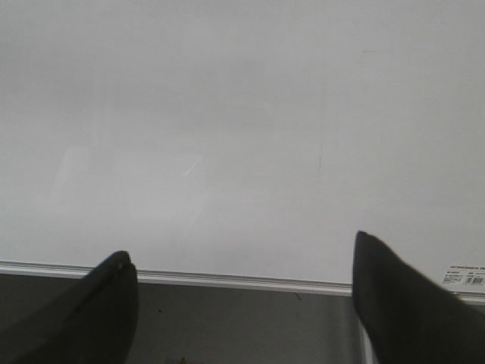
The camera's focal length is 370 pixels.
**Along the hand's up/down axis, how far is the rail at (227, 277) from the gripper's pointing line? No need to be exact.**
down by 0.17m

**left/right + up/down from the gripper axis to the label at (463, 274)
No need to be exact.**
right by 0.23m, down by 0.16m

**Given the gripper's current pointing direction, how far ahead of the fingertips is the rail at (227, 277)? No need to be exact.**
about 0.24m

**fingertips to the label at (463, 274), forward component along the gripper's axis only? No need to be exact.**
about 0.23m

